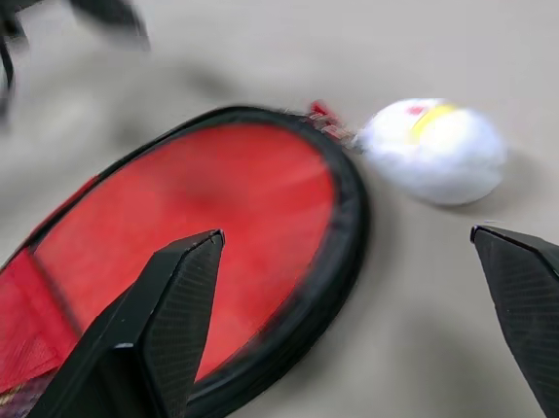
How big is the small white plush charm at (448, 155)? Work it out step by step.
True span ≈ 6.6 cm
Edges: (366, 125), (501, 175)
Span in the image = √((501 − 366)² + (175 − 125)²) = 144 px
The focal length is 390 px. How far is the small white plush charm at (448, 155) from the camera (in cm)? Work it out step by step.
Depth = focal length × true span ÷ span in the image = 390 × 6.6 ÷ 144 = 17.9 cm
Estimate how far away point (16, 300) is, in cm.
21.1
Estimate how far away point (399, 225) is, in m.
0.19
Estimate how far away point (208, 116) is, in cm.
25.2
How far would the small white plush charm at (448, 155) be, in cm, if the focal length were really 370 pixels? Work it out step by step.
Depth = focal length × true span ÷ span in the image = 370 × 6.6 ÷ 144 = 17.0 cm
